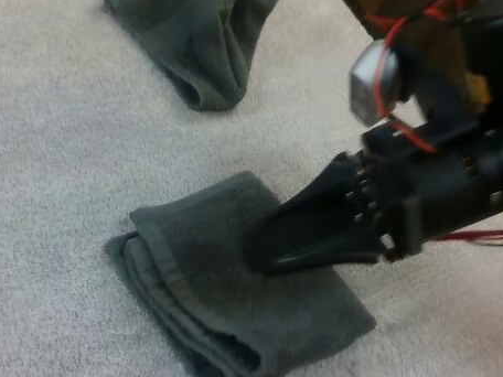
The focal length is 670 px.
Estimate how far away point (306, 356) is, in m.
0.406
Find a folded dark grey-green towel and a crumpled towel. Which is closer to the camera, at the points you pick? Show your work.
Folded dark grey-green towel: pixel (221, 299), depth ≈ 40.1 cm
Crumpled towel: pixel (200, 30), depth ≈ 50.9 cm
Comparison: 40.1 < 50.9
Closer to the camera: folded dark grey-green towel
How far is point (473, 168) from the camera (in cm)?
29.9
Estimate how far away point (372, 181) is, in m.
0.320
